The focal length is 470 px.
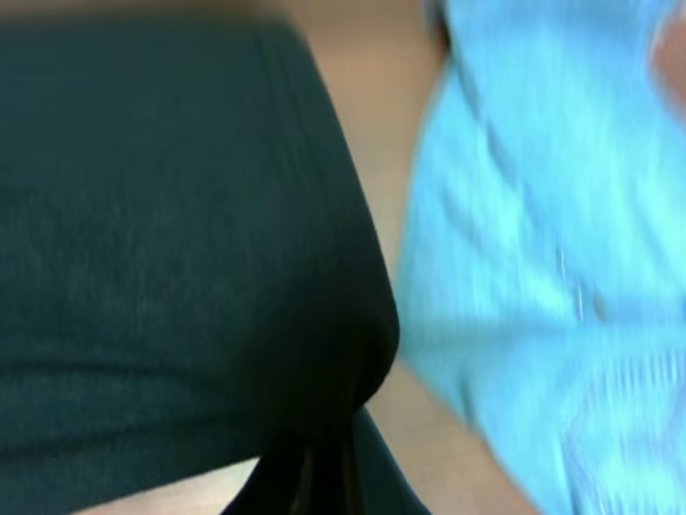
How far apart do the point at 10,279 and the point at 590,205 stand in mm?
459

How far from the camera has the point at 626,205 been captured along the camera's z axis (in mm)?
407

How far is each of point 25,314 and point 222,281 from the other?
13.6 cm

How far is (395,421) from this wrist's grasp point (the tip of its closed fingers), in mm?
306

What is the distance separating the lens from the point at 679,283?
0.400 m

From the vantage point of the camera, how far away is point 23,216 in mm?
321

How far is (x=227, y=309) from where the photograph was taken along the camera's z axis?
0.331m

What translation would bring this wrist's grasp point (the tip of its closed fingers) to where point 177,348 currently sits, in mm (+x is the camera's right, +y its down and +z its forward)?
(-113, 30, 229)

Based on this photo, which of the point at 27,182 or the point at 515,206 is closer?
the point at 27,182

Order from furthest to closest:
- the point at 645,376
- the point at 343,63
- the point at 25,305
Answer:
the point at 343,63 > the point at 645,376 > the point at 25,305

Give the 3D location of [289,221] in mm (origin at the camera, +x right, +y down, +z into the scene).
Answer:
(-41, -27, 349)

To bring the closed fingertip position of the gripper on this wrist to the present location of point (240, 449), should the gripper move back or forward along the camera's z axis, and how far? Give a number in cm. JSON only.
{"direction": "forward", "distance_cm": 22.7}

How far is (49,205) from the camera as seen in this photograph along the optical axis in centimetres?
32.4

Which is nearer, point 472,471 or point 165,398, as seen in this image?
point 165,398

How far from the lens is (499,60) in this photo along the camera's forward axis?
1.296ft

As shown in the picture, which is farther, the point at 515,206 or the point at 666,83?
the point at 666,83

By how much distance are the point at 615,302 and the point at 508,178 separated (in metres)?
0.135

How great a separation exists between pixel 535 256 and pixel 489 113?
12.7 centimetres

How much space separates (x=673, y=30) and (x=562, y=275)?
0.263 meters

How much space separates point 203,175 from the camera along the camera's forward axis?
0.346 m

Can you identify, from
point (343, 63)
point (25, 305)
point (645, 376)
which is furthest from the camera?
point (343, 63)

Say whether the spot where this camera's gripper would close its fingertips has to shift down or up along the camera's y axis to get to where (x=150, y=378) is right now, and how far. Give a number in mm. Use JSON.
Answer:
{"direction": "down", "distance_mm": 50}

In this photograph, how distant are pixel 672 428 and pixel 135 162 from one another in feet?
1.502

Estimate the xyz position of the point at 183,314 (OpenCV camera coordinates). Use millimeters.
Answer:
(-114, 40, 327)

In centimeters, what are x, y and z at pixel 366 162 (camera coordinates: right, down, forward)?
(2.1, -8.4, 41.3)

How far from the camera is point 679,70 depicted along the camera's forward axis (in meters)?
0.432

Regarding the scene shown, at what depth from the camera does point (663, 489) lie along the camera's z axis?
356 mm
